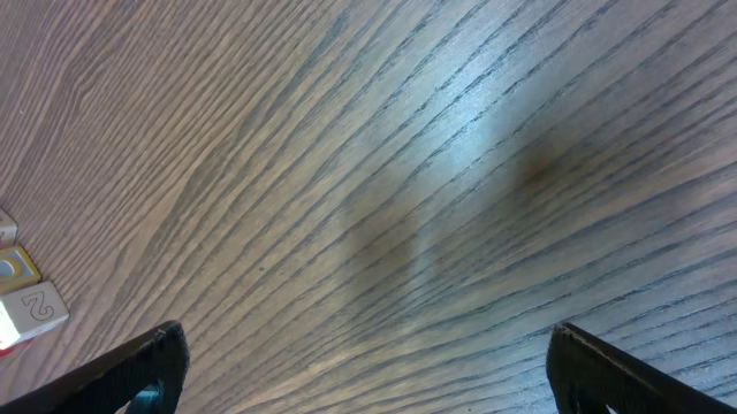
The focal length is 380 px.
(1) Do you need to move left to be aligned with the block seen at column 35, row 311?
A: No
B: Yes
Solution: B
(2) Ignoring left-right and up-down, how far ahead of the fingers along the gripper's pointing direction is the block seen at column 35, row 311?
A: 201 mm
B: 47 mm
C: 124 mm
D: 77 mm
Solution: C
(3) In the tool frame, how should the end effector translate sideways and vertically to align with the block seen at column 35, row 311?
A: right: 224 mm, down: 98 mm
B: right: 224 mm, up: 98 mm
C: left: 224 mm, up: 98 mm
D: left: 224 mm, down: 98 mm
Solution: D
